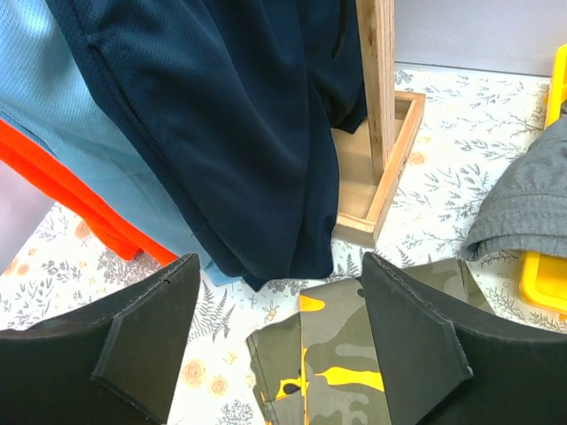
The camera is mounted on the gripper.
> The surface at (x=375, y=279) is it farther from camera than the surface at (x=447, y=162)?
No.
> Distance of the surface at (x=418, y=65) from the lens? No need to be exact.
610 mm.
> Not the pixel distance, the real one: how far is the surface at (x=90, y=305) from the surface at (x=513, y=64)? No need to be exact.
675 mm.
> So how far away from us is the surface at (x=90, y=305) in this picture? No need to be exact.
89 mm.
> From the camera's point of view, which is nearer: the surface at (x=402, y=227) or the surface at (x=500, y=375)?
The surface at (x=500, y=375).
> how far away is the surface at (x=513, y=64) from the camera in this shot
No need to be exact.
549 mm.
